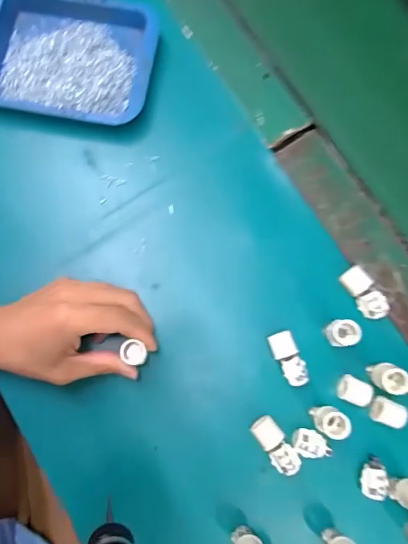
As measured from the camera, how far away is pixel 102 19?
0.395 metres

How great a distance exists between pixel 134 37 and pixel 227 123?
12.0cm

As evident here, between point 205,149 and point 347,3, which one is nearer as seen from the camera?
point 205,149

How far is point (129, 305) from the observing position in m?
0.333

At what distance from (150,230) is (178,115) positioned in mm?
111

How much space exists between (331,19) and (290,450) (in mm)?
448

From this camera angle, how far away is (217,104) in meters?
0.402

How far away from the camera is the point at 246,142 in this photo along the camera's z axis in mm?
399

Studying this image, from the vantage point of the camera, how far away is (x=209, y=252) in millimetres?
382

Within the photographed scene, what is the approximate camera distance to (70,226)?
375 mm

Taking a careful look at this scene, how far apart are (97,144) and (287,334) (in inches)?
9.31

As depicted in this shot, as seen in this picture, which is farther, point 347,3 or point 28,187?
point 347,3

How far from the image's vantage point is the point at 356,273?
15.08 inches

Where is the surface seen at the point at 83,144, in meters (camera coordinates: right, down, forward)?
(-0.114, -0.121, 0.390)

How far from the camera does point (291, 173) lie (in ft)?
1.309

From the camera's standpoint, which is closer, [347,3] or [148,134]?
[148,134]

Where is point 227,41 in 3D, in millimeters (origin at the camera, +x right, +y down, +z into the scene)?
(19, -224, 414)

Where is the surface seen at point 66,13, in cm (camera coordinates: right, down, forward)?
(-13.3, -24.7, 39.1)

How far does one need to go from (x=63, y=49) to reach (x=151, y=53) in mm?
82

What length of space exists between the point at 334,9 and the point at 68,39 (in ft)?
0.975

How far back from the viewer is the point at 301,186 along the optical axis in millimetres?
398
